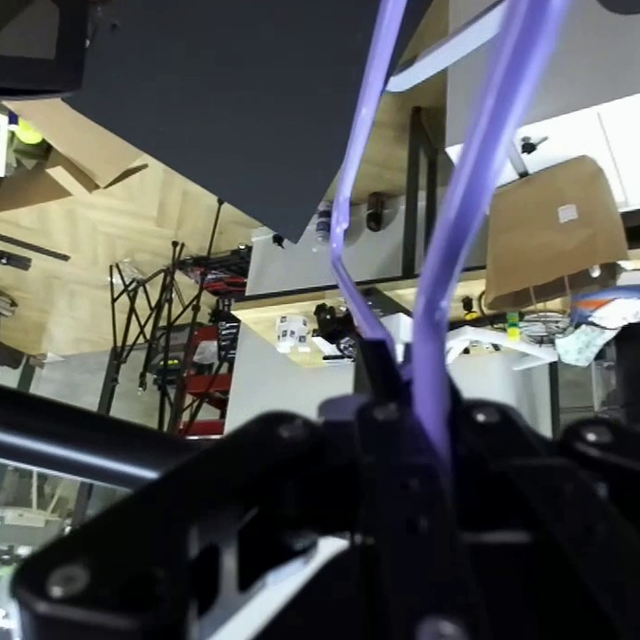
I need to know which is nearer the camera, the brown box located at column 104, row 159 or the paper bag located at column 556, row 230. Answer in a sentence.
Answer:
Of the brown box located at column 104, row 159 and the paper bag located at column 556, row 230, the lower depth value goes to the paper bag.
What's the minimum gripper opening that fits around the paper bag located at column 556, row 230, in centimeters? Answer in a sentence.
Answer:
The physical width of the paper bag located at column 556, row 230 comes out to 28.2 cm.
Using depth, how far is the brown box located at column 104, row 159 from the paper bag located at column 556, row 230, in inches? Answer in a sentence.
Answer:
Taking depth into account, the brown box located at column 104, row 159 and the paper bag located at column 556, row 230 are 50.8 in apart.
